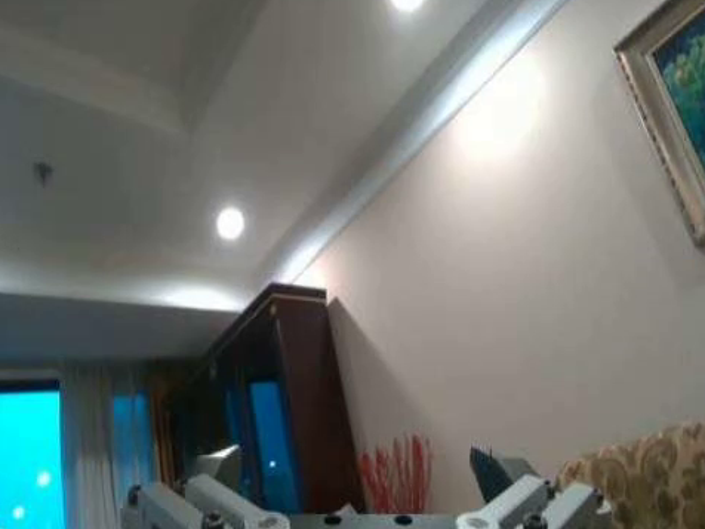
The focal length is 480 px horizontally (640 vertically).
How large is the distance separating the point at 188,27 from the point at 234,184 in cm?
81.9

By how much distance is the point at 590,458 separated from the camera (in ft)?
5.412

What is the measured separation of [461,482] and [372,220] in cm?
121.0

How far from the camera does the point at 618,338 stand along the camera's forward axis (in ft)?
6.141

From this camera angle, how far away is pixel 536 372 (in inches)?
81.94

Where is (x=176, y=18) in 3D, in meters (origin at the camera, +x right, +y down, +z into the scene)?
(-0.756, -0.791, 2.082)

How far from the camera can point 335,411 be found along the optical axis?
2.790 m

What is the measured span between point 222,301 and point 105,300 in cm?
80.9

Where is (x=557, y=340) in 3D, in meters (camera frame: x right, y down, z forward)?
(0.853, 0.238, 2.035)

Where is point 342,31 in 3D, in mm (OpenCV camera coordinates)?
(-48, -794, 2251)

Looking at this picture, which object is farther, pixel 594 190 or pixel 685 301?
pixel 594 190

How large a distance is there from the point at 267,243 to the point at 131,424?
1531 millimetres

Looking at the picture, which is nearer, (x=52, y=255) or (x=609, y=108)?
(x=609, y=108)

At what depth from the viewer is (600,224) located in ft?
6.448

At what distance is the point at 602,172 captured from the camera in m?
1.981

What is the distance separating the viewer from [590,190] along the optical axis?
6.584 ft

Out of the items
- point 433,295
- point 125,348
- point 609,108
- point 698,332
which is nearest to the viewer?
point 698,332

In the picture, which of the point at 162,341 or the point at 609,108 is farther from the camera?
the point at 162,341

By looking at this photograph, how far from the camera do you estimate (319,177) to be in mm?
3011

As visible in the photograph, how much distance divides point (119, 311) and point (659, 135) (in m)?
2.970

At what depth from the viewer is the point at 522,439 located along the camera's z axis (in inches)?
82.49

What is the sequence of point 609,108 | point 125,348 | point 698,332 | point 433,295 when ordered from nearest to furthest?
point 698,332 < point 609,108 < point 433,295 < point 125,348

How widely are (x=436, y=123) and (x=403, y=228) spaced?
448 mm
